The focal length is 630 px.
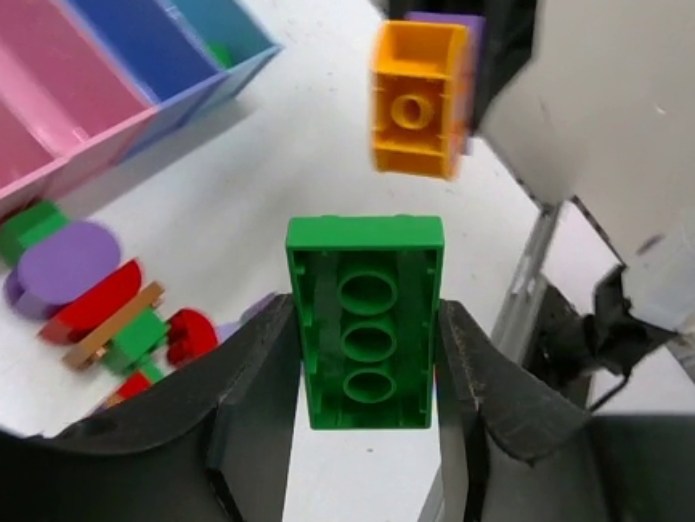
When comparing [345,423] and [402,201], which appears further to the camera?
[402,201]

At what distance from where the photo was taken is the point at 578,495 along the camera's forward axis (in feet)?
0.141

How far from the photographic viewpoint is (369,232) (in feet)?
0.416

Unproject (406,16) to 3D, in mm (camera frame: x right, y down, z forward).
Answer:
(27, -111, 281)

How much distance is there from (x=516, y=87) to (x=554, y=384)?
42.6 centimetres

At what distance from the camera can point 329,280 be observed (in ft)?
0.450

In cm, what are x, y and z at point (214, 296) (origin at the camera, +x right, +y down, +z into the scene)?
(-9.6, 2.5, 46.7)

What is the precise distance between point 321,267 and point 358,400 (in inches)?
1.53

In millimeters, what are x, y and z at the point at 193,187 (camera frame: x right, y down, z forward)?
(-119, -57, 497)

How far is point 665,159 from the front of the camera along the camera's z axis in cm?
83.4

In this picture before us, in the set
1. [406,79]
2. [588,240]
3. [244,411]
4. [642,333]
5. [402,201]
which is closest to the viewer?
[244,411]

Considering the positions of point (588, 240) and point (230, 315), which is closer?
point (230, 315)

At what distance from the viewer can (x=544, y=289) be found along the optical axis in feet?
2.480

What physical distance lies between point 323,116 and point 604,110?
42.9 cm

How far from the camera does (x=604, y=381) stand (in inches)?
30.38

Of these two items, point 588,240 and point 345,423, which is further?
point 588,240

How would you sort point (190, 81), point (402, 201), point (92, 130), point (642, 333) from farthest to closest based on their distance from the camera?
point (402, 201) → point (642, 333) → point (190, 81) → point (92, 130)

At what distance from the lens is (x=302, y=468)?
0.455 m

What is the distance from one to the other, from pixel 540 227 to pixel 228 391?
0.812 m

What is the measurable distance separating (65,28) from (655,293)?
0.517 metres

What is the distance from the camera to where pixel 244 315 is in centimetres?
47.0

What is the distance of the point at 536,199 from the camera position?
0.954m

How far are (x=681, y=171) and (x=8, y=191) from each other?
814 mm
